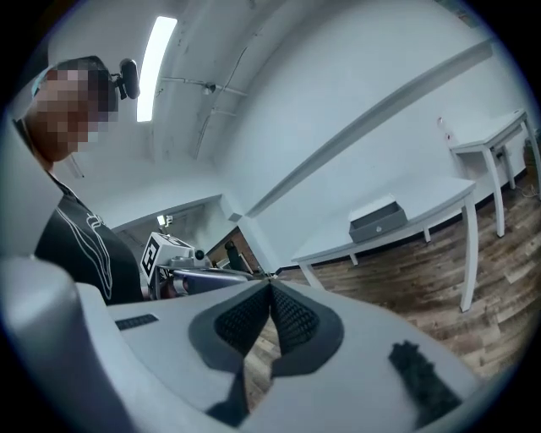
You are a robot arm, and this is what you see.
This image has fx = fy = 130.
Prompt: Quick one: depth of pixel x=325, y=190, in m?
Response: Roughly 1.534m from the viewpoint.

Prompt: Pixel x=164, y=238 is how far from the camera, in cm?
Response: The depth is 17.6cm.

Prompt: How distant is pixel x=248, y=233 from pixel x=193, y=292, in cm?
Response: Roughly 256.5cm in a straight line.

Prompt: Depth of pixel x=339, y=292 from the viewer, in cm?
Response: 117.7cm or so.

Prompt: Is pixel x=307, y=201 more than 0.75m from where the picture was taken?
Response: yes

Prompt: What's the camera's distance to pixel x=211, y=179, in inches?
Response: The camera is 99.1in from pixel x=211, y=179.

